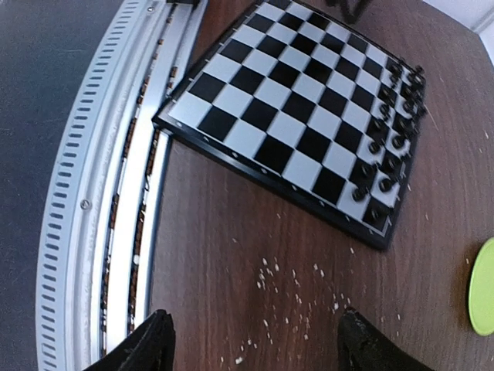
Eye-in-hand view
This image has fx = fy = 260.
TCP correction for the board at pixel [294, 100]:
45 mm right, 60 mm up.
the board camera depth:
273 mm.
